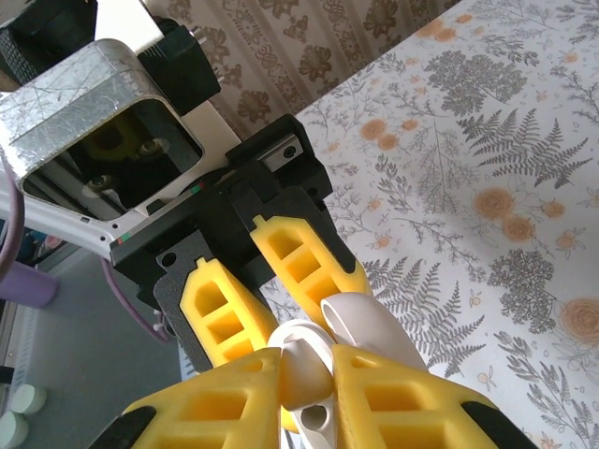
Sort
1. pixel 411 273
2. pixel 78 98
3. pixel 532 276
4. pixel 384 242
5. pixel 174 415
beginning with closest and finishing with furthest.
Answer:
pixel 174 415 → pixel 78 98 → pixel 532 276 → pixel 411 273 → pixel 384 242

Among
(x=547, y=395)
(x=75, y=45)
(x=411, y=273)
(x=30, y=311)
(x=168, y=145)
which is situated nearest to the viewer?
(x=168, y=145)

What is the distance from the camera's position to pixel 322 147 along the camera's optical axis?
589mm

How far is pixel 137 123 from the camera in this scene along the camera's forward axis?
98 mm

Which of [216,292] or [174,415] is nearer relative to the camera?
[174,415]

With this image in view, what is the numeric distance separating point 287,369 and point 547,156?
1.444 feet

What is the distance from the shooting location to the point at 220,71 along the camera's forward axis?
25.34 inches

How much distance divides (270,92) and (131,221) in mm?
601

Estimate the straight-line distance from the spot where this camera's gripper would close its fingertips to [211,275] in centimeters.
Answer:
5.2

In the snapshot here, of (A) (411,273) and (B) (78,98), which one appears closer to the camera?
(B) (78,98)

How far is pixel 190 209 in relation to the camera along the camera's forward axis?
145 millimetres

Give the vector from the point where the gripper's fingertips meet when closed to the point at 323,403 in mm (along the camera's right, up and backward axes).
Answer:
(4, -11, 0)

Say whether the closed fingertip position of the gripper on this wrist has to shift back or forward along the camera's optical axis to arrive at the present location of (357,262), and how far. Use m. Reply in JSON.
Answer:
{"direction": "forward", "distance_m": 0.031}

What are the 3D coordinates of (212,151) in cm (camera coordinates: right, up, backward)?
(-3.7, 3.1, -15.3)

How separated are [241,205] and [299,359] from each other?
0.067 metres

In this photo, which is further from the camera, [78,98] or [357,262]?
[357,262]

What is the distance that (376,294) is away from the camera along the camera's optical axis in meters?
0.423

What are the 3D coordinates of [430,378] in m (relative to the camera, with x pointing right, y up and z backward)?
(0.025, -0.030, -0.071)

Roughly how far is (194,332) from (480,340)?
31.6 cm

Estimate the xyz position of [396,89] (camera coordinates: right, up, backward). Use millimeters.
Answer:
(149, 213, -576)

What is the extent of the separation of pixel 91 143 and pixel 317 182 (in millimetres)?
97

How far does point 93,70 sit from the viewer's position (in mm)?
88

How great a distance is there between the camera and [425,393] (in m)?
0.067

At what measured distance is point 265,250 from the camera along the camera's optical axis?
0.130 metres

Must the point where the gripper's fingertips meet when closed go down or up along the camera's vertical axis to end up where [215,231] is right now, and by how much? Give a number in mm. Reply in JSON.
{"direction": "up", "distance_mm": 33}

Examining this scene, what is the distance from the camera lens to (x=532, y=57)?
0.483 metres

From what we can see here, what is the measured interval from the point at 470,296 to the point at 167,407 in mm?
370
